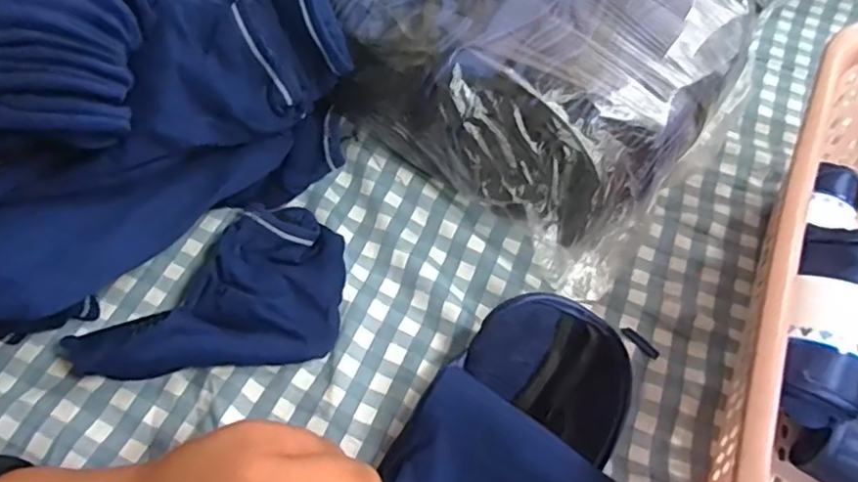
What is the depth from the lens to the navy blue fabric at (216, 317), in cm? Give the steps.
Opposite edges: (59, 344), (339, 315)
Actual span across the view ≈ 15.2 cm
Span in pixels = √((339 - 59)² + (344 - 315)²) = 281 px
Focal length ≈ 630 px
Distance from the camera = focal length × actual span / span in pixels = 630 × 15.2 / 281 = 34.1 cm
